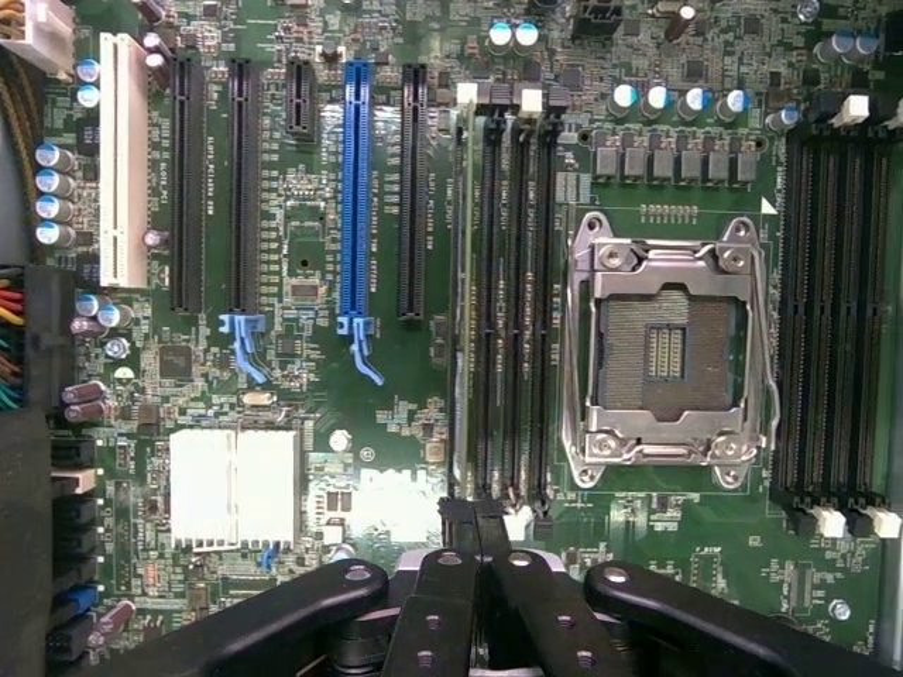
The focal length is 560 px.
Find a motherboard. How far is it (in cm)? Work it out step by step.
Position in the image: (553, 260)
Edges: (72, 330), (893, 330)
Size in the image = 893 − 72 = 821 px
Real size ≈ 30.3 cm
Distance from the camera = focal length × real size / size in the image = 560 × 30.3 / 821 = 20.7 cm
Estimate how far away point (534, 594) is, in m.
0.093
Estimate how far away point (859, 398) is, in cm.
20.9
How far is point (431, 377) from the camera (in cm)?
20.8
